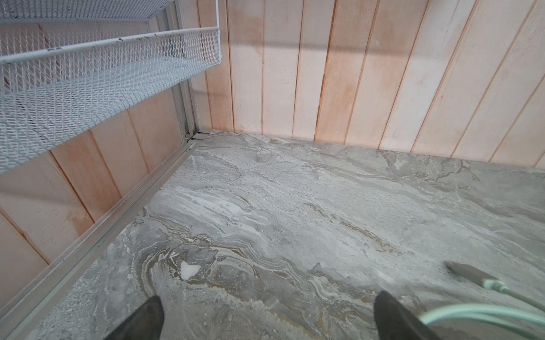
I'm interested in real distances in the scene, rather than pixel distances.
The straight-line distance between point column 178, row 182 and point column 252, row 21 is 0.30 m.
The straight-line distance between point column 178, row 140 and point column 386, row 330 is 0.50 m.
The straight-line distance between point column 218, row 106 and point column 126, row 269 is 0.36 m.
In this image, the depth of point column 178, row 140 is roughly 0.49 m.
